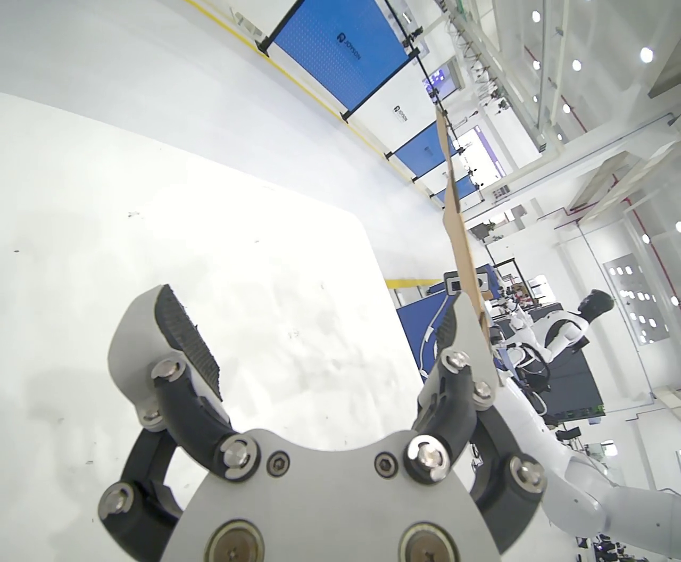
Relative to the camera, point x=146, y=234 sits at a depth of 11.4 in.
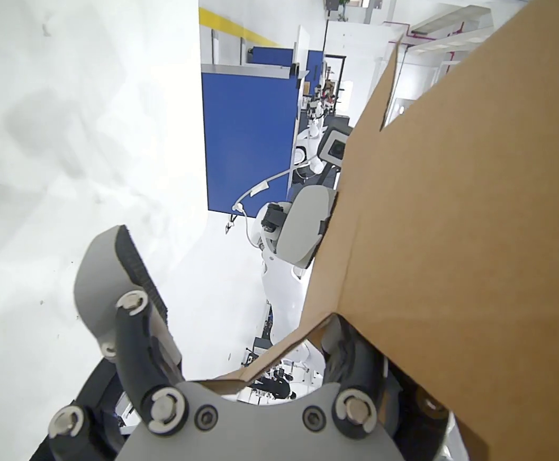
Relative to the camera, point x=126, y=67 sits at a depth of 11.0 in.
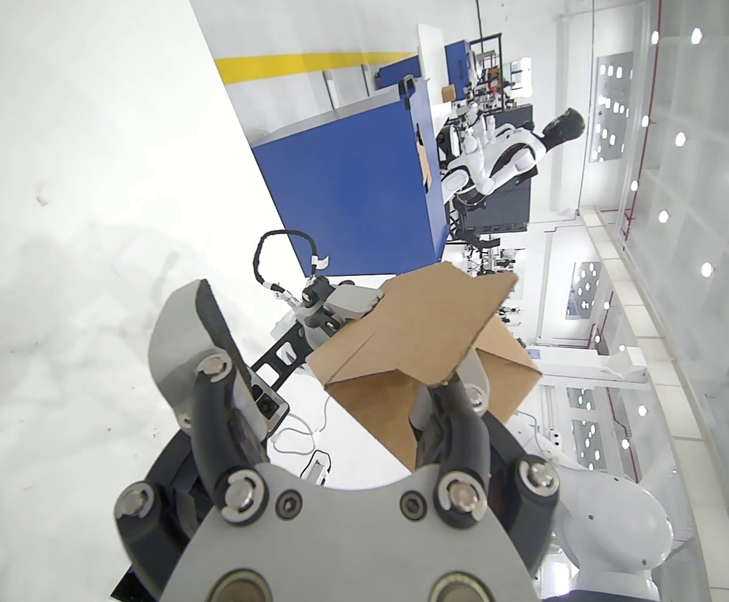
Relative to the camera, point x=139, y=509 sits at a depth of 2.5 in.
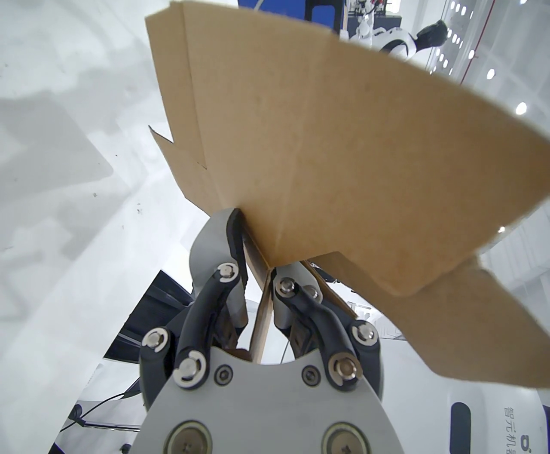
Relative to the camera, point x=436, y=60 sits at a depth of 204.0 in.
